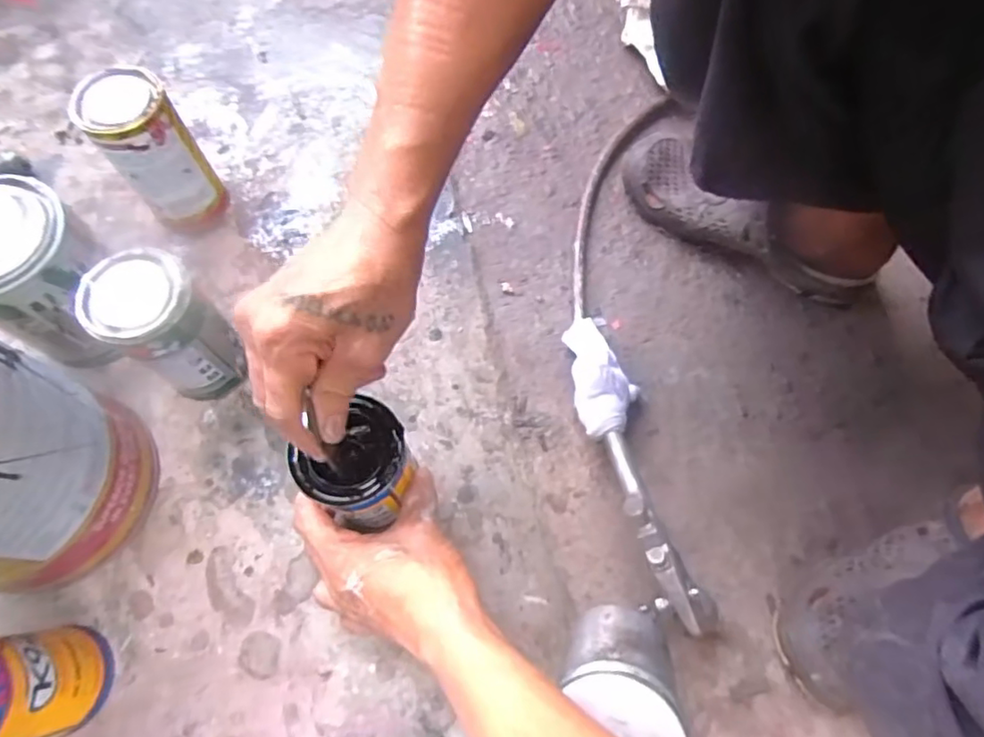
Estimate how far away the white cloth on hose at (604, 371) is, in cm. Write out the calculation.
Edge pixels: (579, 318), (620, 433)
Physical size ≈ 11.0 cm
Apparent size = sqrt((620 - 579)^2 + (433 - 318)^2) = 122 px
Focal length ≈ 580 px
Depth = focal length * physical size / apparent size = 580 * 11.0 / 122 = 52.3 cm
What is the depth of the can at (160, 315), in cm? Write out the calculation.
Edge pixels: (82, 276), (242, 380)
Physical size ≈ 15.2 cm
Apparent size = sqrt((242 - 82)^2 + (380 - 276)^2) = 191 px
Depth = focal length * physical size / apparent size = 580 * 15.2 / 191 = 46.2 cm
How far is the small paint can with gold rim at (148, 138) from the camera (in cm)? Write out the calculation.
Edge pixels: (91, 73), (219, 217)
Physical size ≈ 17.3 cm
Apparent size = sqrt((219 - 91)^2 + (217 - 73)^2) = 193 px
Depth = focal length * physical size / apparent size = 580 * 17.3 / 193 = 52.0 cm
